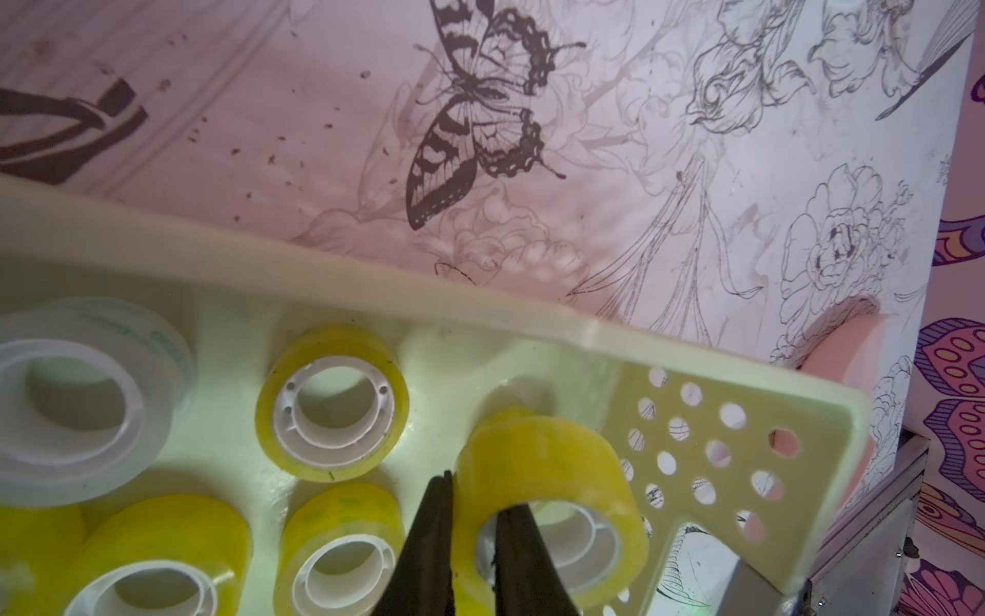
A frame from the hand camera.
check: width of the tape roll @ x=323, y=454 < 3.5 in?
Yes.

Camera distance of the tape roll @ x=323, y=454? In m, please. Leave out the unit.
0.113

